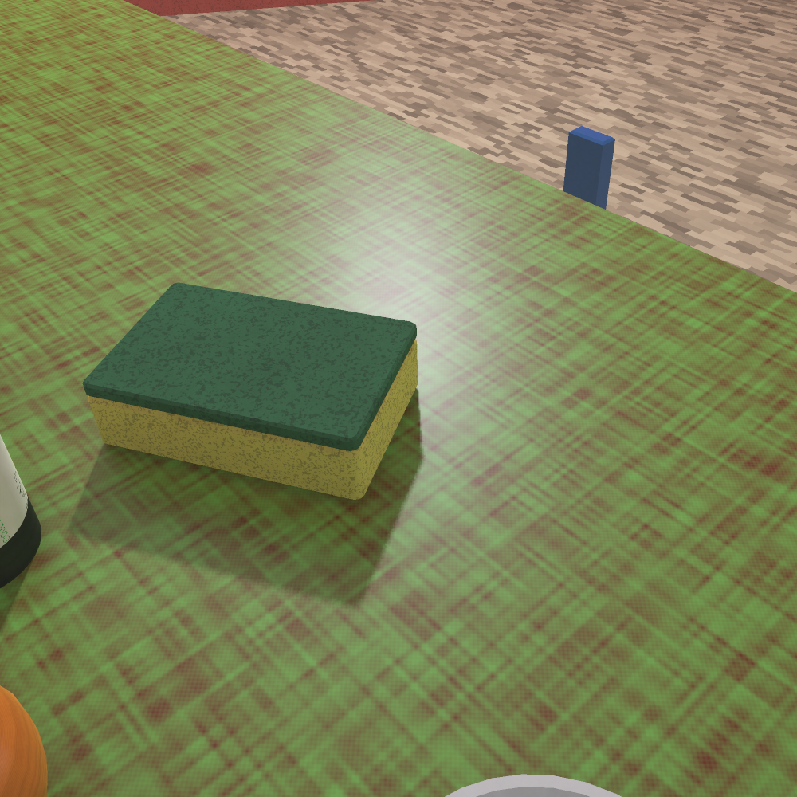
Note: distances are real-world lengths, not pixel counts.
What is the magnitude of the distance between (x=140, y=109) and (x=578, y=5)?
247.7 cm

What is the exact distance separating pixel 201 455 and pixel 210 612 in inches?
2.48

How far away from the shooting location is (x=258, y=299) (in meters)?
0.344

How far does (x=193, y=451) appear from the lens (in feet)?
1.025

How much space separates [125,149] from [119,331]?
0.185 metres

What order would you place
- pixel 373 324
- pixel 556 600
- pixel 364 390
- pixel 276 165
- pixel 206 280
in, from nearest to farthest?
pixel 556 600
pixel 364 390
pixel 373 324
pixel 206 280
pixel 276 165

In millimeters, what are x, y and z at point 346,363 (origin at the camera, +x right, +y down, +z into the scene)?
(-18, -13, 312)

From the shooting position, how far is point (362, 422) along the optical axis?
0.947 ft

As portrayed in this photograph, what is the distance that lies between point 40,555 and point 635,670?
0.626 ft

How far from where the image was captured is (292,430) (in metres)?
0.288

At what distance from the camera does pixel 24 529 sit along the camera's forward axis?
28.2cm

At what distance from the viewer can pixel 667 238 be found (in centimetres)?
42.4

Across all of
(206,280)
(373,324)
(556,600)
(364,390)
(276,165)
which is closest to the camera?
(556,600)

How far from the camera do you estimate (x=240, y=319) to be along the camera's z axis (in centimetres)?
33.4

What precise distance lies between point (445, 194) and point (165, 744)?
31.5 cm

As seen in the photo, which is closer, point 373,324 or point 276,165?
point 373,324

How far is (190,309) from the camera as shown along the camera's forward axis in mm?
340

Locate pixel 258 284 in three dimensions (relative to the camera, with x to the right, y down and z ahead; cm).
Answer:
(-6.4, -5.2, 40.6)

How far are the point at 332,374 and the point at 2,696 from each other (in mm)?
145

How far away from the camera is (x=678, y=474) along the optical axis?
0.307 m

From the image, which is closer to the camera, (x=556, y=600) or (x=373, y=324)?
(x=556, y=600)

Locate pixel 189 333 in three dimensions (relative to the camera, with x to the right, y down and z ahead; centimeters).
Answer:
(-7.8, -2.4, 32.8)

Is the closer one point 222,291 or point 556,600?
point 556,600
